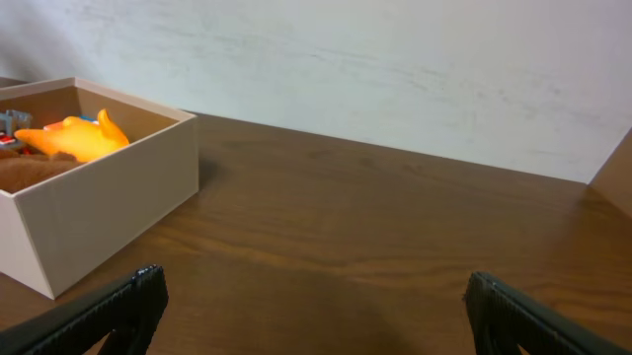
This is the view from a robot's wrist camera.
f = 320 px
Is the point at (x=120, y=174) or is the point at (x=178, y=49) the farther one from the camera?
the point at (x=178, y=49)
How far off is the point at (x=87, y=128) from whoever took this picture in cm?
around 35.1 cm
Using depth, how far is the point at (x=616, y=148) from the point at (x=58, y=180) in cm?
around 85.1 cm
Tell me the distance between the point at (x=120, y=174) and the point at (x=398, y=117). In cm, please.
around 47.7 cm
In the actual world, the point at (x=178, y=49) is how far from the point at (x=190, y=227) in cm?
around 36.9 cm
